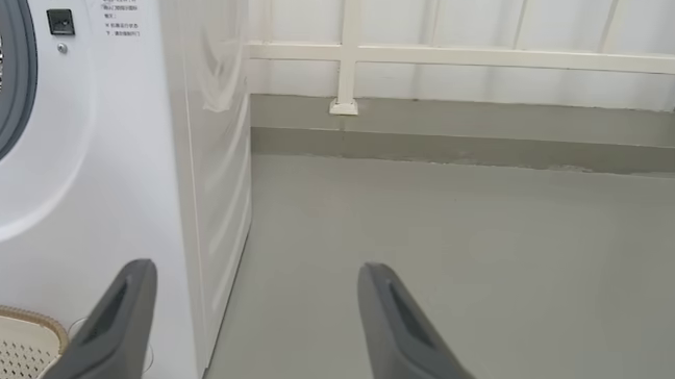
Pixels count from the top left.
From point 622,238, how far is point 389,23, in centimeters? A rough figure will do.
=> Straight line: 63 centimeters.
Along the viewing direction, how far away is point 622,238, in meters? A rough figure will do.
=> It's 0.96 meters away.
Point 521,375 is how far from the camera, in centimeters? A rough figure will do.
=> 67 centimeters, roughly.
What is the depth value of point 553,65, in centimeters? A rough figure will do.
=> I'd say 118 centimeters.
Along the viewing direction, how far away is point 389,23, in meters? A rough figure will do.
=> It's roughly 1.20 meters from the lens.
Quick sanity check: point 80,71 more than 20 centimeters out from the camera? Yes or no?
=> Yes
